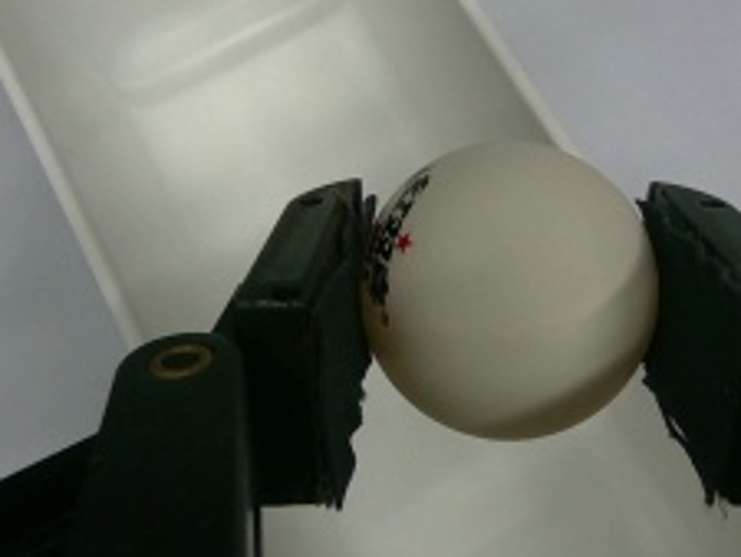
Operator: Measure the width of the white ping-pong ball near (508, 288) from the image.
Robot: Maybe 3.8 centimeters.
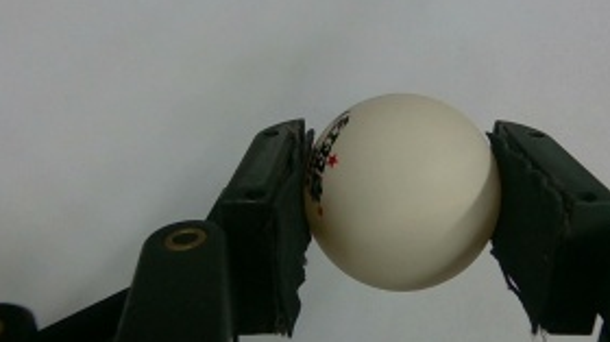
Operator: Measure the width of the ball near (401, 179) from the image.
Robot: Maybe 3.5 centimeters.
